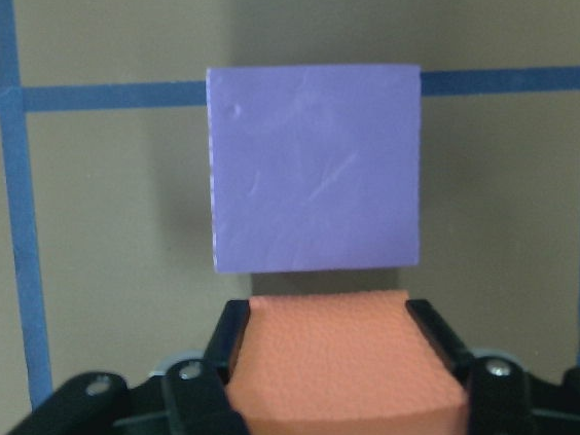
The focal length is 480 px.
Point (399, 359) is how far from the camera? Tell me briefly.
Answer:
Point (399, 359) sits about 12.8 cm away.
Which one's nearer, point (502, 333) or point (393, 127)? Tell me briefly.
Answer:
Looks like point (393, 127).
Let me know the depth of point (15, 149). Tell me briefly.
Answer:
19.6 cm from the camera.
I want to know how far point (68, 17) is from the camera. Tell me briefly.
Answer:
Its depth is about 18.9 cm.
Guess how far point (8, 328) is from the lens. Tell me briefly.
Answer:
Depth: 20.6 cm.
